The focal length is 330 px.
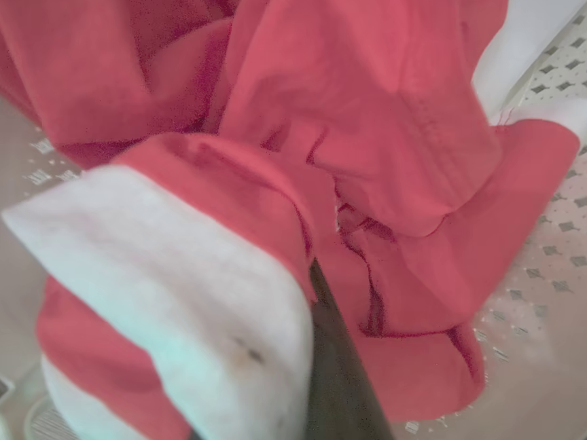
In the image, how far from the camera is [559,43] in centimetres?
17.5

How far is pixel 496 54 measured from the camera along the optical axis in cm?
17.9

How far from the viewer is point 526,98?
18.7 cm

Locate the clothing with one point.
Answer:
[358, 121]

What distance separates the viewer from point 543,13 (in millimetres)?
168

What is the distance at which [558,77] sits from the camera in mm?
172

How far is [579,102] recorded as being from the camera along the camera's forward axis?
0.15 metres
